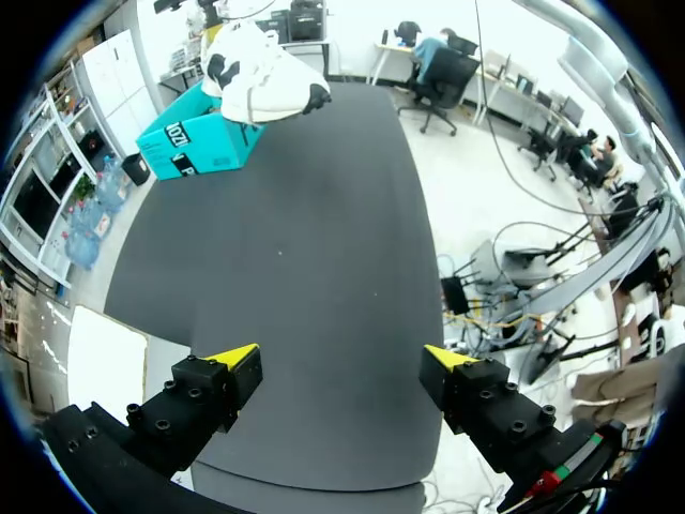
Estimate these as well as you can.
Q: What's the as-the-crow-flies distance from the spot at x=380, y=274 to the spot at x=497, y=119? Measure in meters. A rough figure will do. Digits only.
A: 3.92
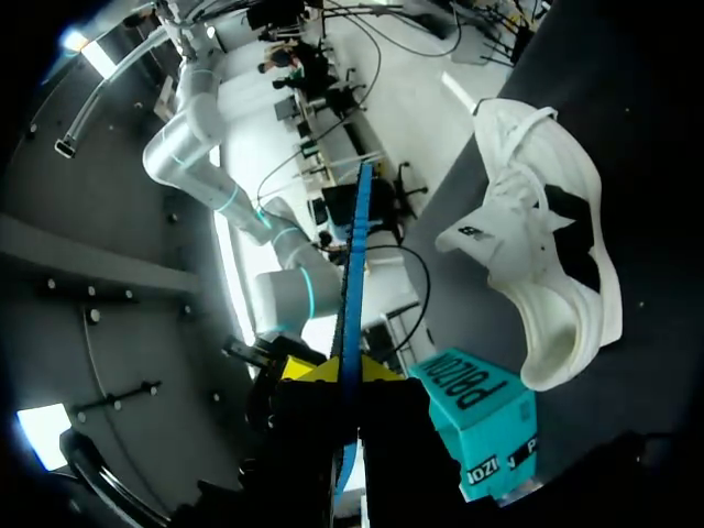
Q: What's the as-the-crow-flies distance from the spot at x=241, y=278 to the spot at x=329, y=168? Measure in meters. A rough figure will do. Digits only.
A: 2.06
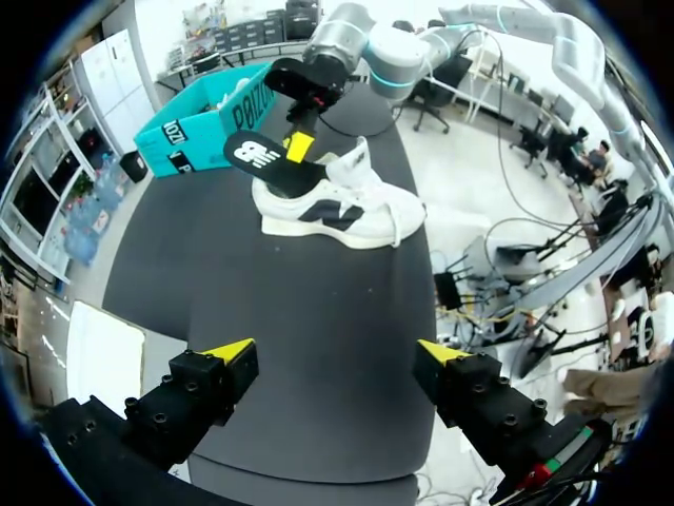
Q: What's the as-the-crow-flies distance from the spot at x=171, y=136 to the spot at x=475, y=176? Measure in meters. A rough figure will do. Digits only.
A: 2.14
